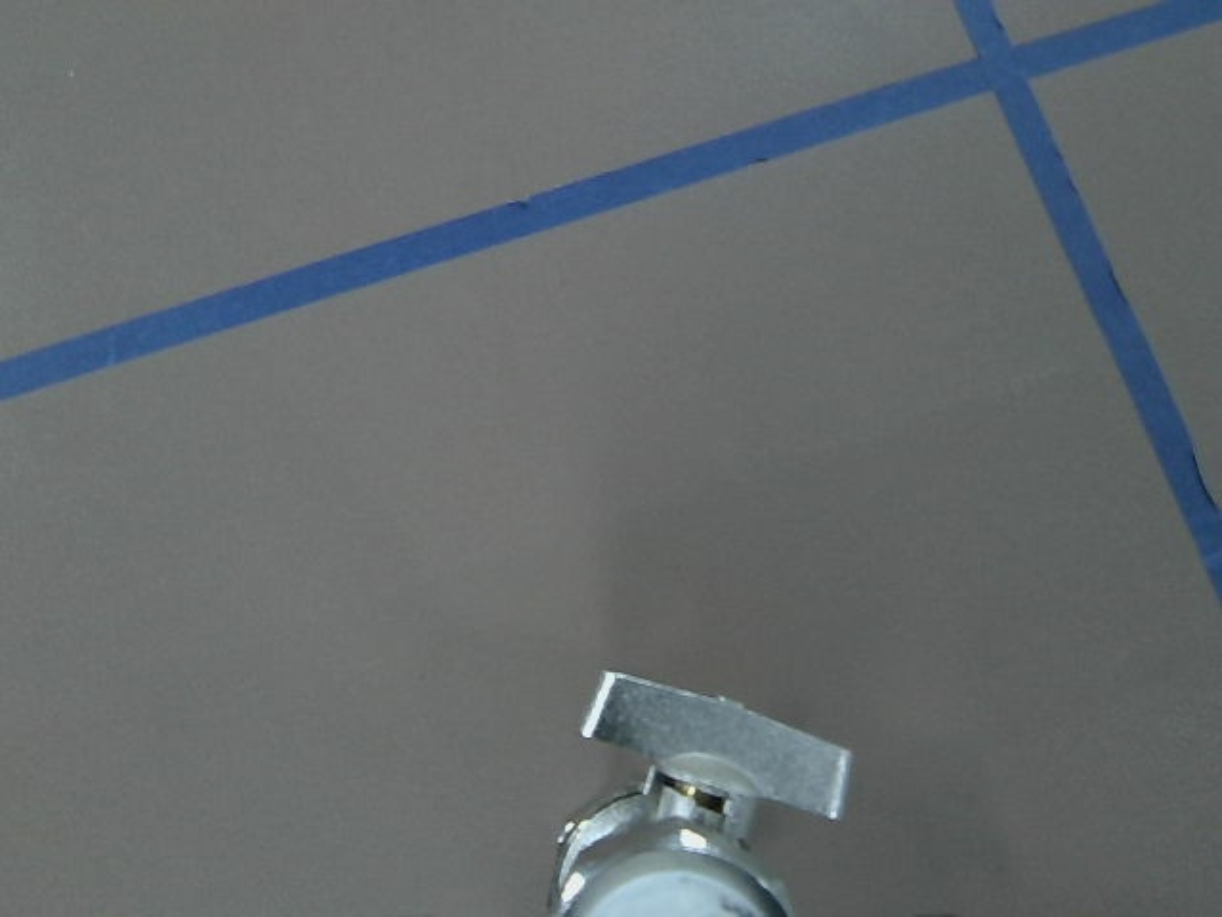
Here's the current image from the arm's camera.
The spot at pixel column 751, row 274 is 0.0 cm above the table.
